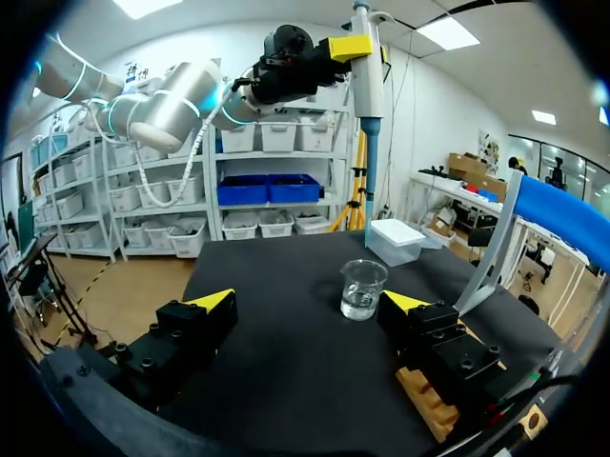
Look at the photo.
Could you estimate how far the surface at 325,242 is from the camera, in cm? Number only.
53.7
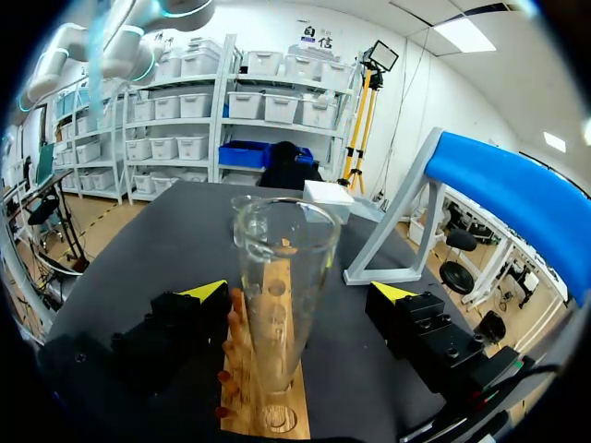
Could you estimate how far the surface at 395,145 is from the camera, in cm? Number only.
222.2
